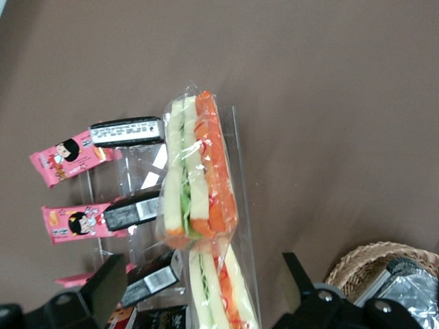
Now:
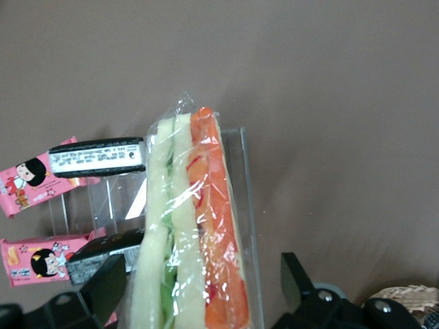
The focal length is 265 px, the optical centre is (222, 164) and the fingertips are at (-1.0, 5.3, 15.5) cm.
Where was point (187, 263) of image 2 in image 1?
[196, 183]
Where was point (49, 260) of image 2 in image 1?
[83, 221]
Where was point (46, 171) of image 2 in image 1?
[79, 149]
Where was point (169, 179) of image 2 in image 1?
[182, 138]
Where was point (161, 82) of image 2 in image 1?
[169, 76]
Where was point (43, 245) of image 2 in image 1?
[78, 209]
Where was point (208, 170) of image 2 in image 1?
[209, 130]
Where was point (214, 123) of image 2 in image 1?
[212, 101]
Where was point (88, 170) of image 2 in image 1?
[119, 141]
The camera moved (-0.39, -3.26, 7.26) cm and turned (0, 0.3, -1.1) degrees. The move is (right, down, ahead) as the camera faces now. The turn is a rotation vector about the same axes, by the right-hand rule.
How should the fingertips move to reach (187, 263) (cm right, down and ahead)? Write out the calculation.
Match in image 1: (196, 183)
Lens distortion: small
Without the rotation = (196, 183) rotated by (0, -0.3, 1.1) degrees = (194, 182)
Parallax in y = 182 - 263 = -81 px
Pixels from centre = 182 - 164 = 18 px
Depth = (focal length * move down - pixels from centre * move ahead) / parallax = (265 * (-3.26) - 18 * 7.26) / (-81) = (-863.9 - 130.68) / (-81) = -994.58 / (-81) = 12.3 cm
Right of the camera = (x - centre x) * depth / focal length = (187 - 222) * 12.3 / 265 = -1.6 cm
Down from the camera = (y - centre y) * depth / focal length = (263 - 164) * 12.3 / 265 = 4.6 cm
Offset = (right, down, depth) - fingertips = (-1.6, 4.6, 12.3) - (-1.0, 5.3, 15.5) = (-0.6, -0.7, -3.2) cm
Between the fingers? maybe
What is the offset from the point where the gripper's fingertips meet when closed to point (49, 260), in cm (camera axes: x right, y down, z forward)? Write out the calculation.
Match in image 1: (83, 221)
Lens distortion: small
Without the rotation = (83, 221) rotated by (0, -0.3, 1.1) degrees = (80, 218)
Parallax in y = 218 - 260 = -42 px
Pixels from centre = 218 - 164 = 54 px
Depth = (focal length * move down - pixels from centre * move ahead) / parallax = (265 * (-3.26) - 54 * 7.26) / (-42) = (-863.9 - 392.04) / (-42) = -1255.94 / (-42) = 29.9 cm
Right of the camera ≈ -19.7 cm
Down from the camera ≈ 10.9 cm
Offset = (right, down, depth) - fingertips = (-19.7, 10.9, 29.9) - (-1.0, 5.3, 15.5) = (-18.7, 5.6, 14.4) cm
Between the fingers? no
